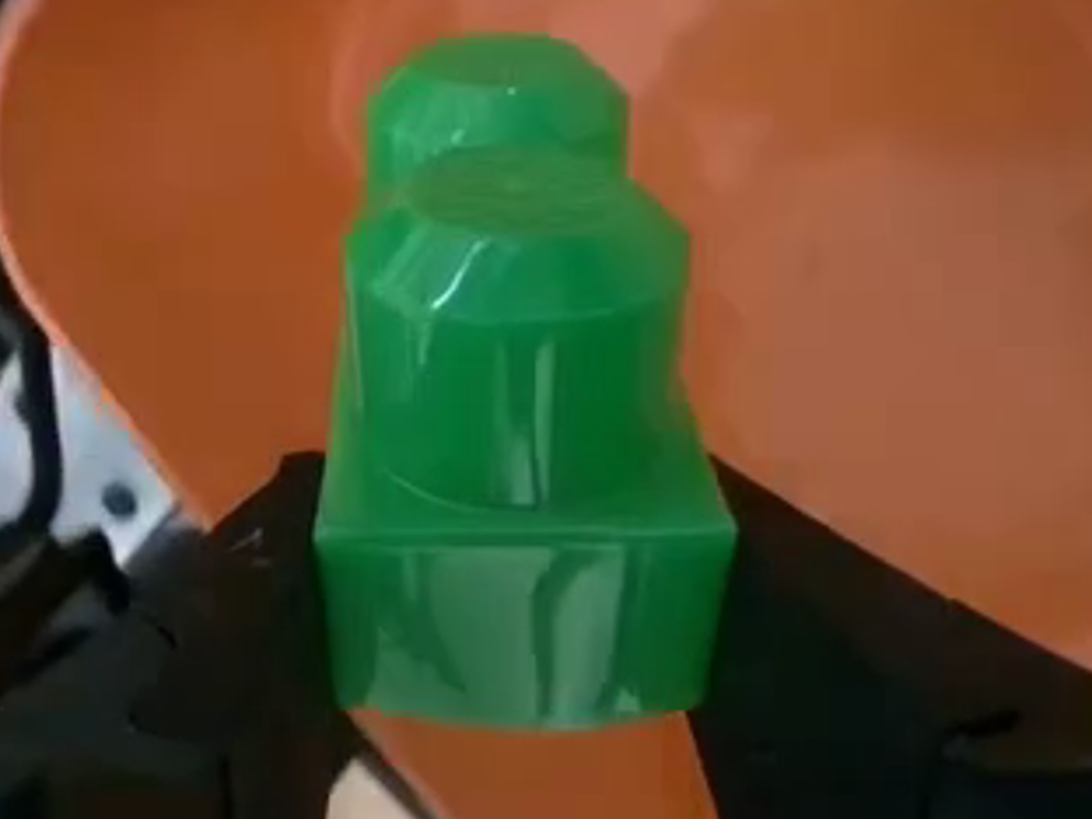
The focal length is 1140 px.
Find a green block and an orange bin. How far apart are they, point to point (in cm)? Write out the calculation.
Green block: pixel (512, 432), depth ≈ 8.2 cm
Orange bin: pixel (908, 201), depth ≈ 18.5 cm
Difference across the image ≈ 8.1 cm
Depth difference = 18.5 − 8.2 = 10.3 cm
Distance = √(difference across the image² + depth difference²) = √(8.1² + 10.3²) = 13.1 cm
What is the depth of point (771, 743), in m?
0.077
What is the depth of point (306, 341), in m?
0.207
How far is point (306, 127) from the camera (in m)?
0.216
